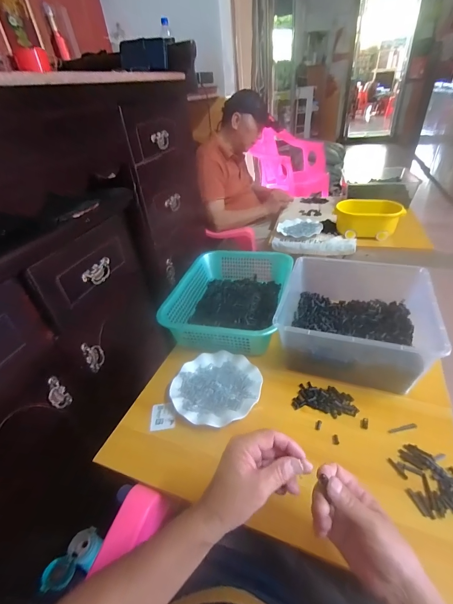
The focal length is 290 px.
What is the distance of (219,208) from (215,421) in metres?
1.003

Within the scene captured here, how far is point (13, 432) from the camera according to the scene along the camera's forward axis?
54.4 cm

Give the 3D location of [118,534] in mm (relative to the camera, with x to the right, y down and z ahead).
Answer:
(-160, 344, 435)

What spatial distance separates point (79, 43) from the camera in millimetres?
1331

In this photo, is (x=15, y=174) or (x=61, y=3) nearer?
(x=15, y=174)

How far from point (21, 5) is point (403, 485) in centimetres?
163.2

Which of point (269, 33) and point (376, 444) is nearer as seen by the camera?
point (376, 444)

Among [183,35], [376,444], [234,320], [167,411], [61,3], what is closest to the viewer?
[376,444]

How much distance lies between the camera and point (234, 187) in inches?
56.40

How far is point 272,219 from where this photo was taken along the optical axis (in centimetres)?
149.0

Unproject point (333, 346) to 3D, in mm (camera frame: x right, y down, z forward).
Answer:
(213, 88, 576)

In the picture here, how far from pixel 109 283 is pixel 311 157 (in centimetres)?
219.7

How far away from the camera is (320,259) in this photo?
784 mm

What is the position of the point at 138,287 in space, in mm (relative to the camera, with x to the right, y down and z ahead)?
(-258, -43, 857)

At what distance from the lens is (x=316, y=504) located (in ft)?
1.094

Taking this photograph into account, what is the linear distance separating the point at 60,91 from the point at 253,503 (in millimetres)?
718

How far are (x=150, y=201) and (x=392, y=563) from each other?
32.64 inches

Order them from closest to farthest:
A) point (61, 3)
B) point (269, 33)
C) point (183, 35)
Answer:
point (61, 3)
point (183, 35)
point (269, 33)

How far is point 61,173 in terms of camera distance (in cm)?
60.3

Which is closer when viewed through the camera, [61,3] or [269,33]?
[61,3]

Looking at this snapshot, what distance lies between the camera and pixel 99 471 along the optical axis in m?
0.721

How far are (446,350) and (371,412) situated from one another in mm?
171

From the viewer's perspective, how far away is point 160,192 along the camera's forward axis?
832mm
